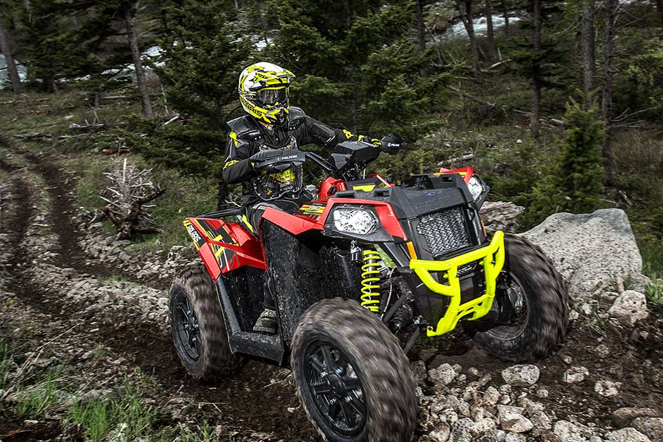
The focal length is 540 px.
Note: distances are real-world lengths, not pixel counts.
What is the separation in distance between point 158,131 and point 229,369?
880cm

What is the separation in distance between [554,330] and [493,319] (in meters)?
0.44

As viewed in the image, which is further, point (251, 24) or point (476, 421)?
point (251, 24)

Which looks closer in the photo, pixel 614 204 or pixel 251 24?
pixel 614 204

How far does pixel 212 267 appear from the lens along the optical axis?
16.9 feet

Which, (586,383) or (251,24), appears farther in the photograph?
(251,24)

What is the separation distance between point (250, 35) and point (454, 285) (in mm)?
12032

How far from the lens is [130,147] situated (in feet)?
41.7

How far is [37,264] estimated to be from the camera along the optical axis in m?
10.3

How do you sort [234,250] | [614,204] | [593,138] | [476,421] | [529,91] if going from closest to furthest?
1. [476,421]
2. [234,250]
3. [593,138]
4. [614,204]
5. [529,91]

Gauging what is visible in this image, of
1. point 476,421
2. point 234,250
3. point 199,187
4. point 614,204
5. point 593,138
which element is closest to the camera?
point 476,421

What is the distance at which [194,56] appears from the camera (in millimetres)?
12117

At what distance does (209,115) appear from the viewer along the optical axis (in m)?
12.3

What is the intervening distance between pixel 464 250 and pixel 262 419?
7.08 feet

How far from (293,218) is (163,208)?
9.69 m

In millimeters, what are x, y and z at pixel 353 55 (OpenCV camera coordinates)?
(464, -3497, 11054)

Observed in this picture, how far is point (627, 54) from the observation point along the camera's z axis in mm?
23248

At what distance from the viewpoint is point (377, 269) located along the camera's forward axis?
3.86 meters

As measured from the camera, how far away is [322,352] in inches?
146

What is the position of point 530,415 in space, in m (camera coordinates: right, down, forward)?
(1.37, 1.33, 3.72)

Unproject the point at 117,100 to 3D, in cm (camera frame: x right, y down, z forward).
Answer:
(-1168, -664, 2974)

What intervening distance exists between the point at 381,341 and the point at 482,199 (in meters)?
1.40

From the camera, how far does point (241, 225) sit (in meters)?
5.28
